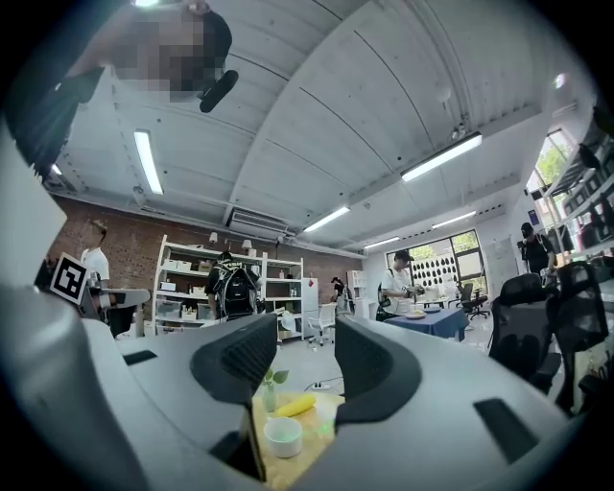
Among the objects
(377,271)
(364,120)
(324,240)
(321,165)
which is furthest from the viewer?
(377,271)

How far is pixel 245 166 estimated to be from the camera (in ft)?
5.81

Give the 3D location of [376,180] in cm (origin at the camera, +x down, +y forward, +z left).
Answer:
(-113.1, 231.3, -127.4)

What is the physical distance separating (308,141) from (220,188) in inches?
73.15

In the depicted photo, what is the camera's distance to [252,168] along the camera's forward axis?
2.04 m

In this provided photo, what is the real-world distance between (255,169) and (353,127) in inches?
60.05

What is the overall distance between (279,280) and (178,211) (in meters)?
3.13

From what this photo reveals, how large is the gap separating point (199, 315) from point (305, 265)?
3.35m

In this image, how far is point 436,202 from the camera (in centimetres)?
272.7

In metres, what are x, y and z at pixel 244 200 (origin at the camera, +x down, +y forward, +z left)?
(-0.913, 2.861, 1.293)

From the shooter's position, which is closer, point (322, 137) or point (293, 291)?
point (322, 137)

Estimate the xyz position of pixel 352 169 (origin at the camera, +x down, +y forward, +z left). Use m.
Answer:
(-1.193, 2.095, -0.753)

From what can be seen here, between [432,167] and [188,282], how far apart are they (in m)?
4.75

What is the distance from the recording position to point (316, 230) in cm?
443.1

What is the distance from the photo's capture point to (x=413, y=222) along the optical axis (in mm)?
3440

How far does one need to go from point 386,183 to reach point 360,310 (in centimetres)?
467.0

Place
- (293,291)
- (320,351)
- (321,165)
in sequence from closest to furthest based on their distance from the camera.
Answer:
(321,165) < (320,351) < (293,291)

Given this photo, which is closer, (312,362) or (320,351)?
(312,362)

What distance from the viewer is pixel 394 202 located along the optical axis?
291.8 centimetres

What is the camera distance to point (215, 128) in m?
1.32

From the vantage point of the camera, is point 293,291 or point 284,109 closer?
point 284,109

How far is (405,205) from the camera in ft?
9.84

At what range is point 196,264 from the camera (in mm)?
2546
